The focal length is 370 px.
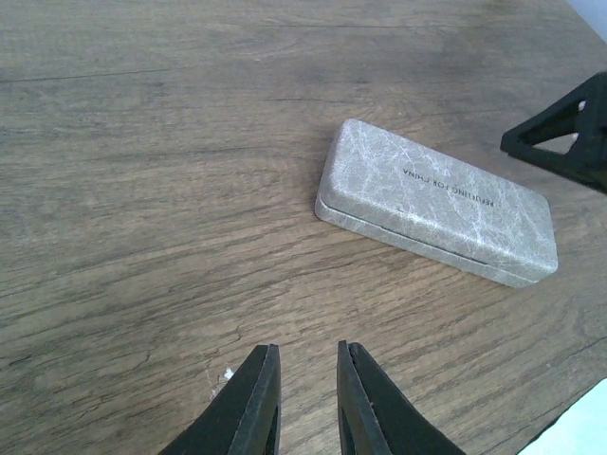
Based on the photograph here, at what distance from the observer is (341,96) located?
30.9cm

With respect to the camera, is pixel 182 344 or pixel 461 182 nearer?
pixel 182 344

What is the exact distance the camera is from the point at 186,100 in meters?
0.261

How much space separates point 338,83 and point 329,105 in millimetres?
30

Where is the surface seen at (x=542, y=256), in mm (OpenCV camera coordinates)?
(150, 16, 236)

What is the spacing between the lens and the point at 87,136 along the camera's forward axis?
0.227 meters

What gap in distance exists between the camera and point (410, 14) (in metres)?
0.404

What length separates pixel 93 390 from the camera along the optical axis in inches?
6.57

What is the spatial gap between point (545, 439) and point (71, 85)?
0.367m

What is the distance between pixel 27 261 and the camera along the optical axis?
0.605 feet

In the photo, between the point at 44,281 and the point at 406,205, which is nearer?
the point at 44,281

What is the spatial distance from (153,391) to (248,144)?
16.2 centimetres

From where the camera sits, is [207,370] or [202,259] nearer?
[207,370]

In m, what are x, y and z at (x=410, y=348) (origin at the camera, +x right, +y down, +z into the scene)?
(0.061, 0.070, 0.220)

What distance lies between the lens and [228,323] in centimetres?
19.7

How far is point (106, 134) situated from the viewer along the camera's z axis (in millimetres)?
231

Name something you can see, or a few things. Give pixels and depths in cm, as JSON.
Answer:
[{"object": "grey case", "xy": [436, 202], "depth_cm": 23.3}]

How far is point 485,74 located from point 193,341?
1.269 feet
